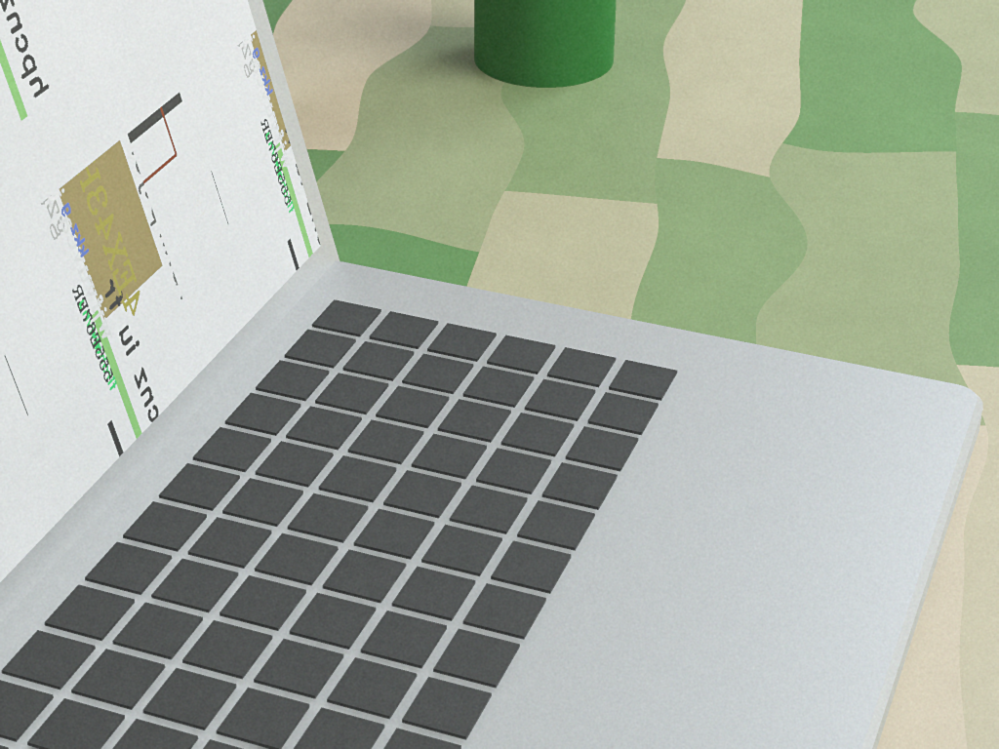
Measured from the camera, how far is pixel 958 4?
2.840ft

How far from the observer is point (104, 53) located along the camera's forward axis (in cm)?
53.5

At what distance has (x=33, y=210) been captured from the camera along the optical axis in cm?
50.7

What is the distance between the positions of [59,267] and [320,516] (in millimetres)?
93

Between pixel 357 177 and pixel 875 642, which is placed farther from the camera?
pixel 357 177

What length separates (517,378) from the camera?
1.923 ft

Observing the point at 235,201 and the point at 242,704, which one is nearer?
the point at 242,704

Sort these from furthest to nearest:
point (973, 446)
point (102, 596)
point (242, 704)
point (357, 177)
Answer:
point (357, 177)
point (973, 446)
point (102, 596)
point (242, 704)

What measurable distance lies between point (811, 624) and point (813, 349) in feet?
0.493

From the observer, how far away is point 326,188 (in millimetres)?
715

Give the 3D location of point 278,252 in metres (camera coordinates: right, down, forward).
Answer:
(-0.067, -0.037, 0.613)

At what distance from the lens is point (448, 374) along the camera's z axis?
588 millimetres

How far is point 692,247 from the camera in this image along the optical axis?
681 millimetres

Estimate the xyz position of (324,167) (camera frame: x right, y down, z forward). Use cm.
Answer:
(-6.4, -7.5, 72.9)

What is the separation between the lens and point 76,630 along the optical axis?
48.9cm

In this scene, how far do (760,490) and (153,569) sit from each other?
162mm

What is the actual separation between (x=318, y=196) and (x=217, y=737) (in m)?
0.227

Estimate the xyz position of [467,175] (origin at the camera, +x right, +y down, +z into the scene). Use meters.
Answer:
(-0.011, -0.072, 0.725)

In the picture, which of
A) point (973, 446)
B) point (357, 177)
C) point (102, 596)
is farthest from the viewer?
point (357, 177)

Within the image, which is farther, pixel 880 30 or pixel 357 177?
pixel 880 30

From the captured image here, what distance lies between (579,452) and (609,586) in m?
0.058

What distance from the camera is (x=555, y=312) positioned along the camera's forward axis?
0.620 m

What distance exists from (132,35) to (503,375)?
14.3 cm
